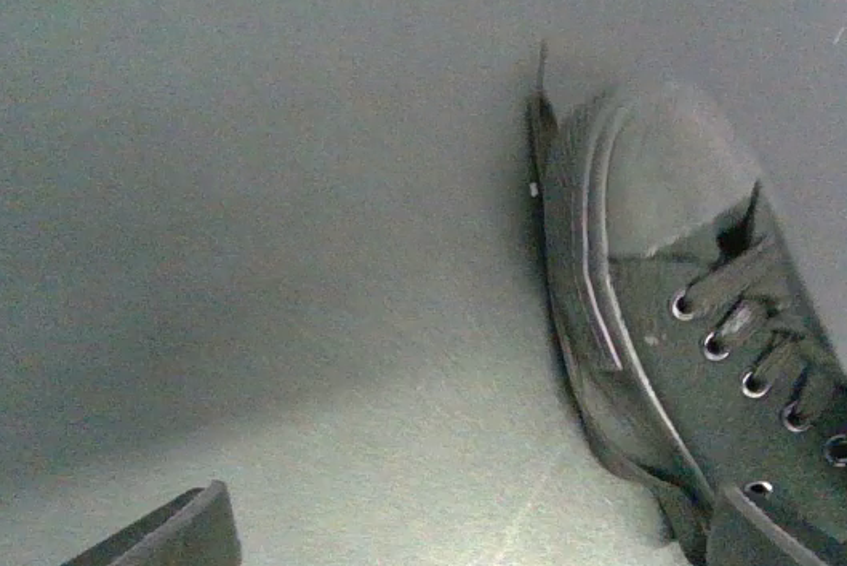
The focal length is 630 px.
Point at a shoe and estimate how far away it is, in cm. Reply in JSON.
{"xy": [711, 385], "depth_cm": 19.2}
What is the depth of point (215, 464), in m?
0.170
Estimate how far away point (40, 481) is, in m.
0.155
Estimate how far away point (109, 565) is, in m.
0.066
